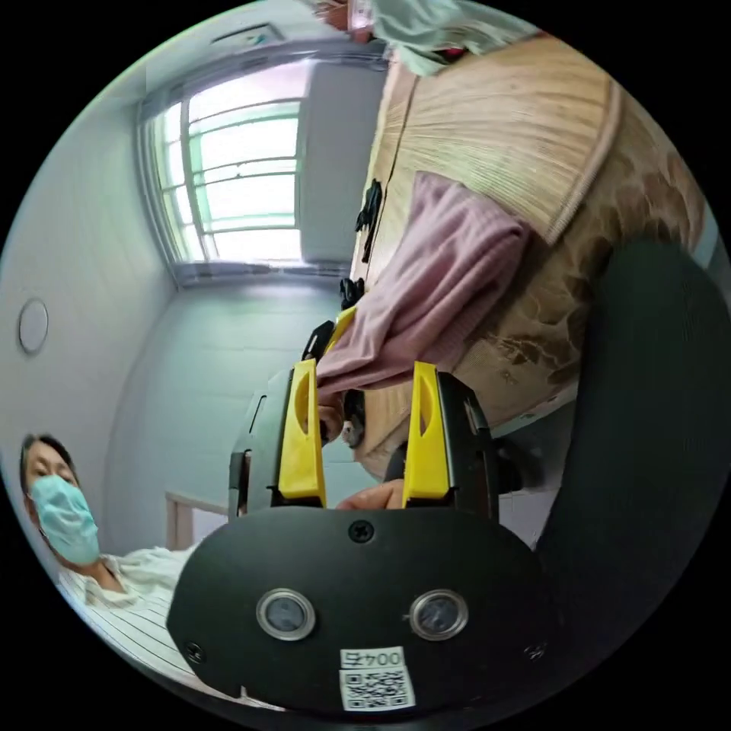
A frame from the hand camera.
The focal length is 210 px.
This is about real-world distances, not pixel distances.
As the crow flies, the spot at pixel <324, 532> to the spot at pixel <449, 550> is 32 millimetres.
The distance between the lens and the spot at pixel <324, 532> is 44 millimetres.
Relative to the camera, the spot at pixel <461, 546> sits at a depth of 40 millimetres.
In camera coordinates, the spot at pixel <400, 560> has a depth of 39 millimetres.
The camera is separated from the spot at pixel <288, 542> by 42 millimetres.
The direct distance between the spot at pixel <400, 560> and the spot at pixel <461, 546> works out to 16 millimetres.
